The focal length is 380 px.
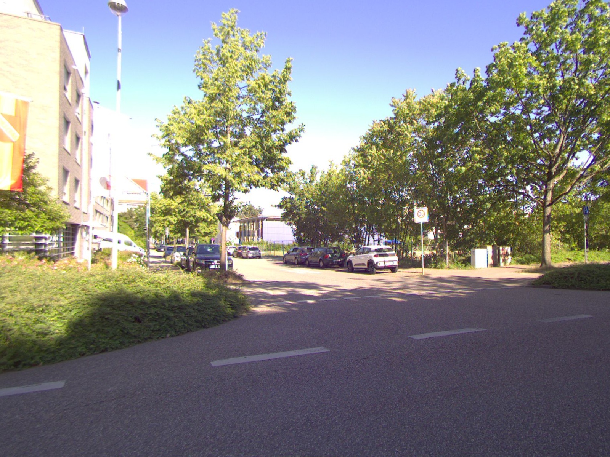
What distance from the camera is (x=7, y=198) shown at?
1562cm

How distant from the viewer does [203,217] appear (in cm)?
3066

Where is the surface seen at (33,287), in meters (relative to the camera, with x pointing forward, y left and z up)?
(6.13, 4.33, -0.90)

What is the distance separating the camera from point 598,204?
94.9 ft

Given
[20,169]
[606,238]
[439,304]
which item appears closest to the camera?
[439,304]

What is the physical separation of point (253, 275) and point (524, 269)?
41.0 ft

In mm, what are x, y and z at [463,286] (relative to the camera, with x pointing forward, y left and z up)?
(12456, -5335, -1864)

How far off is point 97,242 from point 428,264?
87.1 ft

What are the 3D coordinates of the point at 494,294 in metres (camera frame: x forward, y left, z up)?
(10.42, -5.35, -1.78)

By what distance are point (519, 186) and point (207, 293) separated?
67.8 feet

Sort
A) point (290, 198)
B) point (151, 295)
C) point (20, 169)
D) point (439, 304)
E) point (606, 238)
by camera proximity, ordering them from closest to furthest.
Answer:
1. point (151, 295)
2. point (439, 304)
3. point (20, 169)
4. point (606, 238)
5. point (290, 198)

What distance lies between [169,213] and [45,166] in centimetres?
919

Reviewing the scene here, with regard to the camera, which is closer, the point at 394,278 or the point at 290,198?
the point at 394,278

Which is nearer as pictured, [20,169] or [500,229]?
[20,169]

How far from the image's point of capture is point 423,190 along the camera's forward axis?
20.1 m

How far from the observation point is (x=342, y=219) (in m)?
31.6

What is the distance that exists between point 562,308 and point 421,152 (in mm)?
14504

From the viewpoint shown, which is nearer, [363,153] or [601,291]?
[601,291]

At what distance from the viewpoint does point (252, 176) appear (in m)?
13.9

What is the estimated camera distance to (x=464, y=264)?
63.6ft

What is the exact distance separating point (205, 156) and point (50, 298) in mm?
10706

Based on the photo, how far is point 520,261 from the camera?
20.0m

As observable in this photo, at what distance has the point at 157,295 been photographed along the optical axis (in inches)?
269
